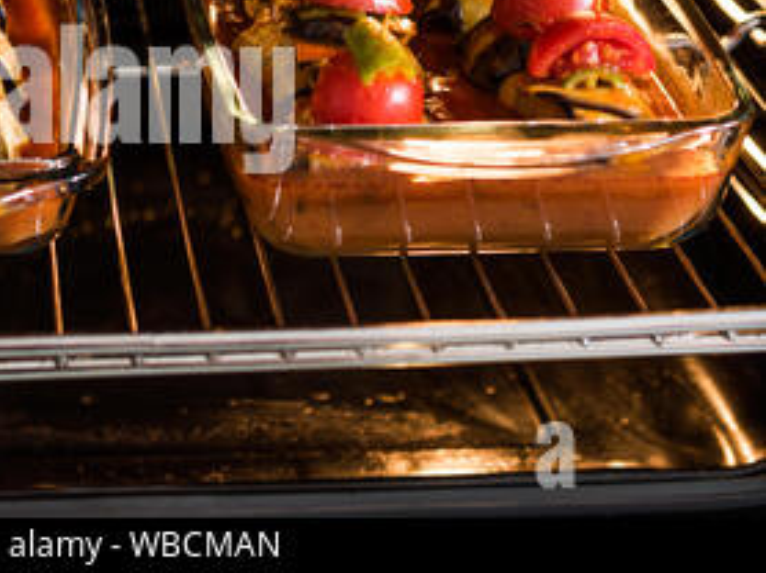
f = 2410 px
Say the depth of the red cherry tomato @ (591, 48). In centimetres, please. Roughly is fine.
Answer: About 90 centimetres.
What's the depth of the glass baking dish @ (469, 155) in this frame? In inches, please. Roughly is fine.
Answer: About 32 inches.
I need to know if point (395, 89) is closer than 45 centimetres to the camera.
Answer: No.
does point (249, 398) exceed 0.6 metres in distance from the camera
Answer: Yes.
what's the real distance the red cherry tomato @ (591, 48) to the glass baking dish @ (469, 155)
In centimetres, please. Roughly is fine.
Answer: About 10 centimetres.
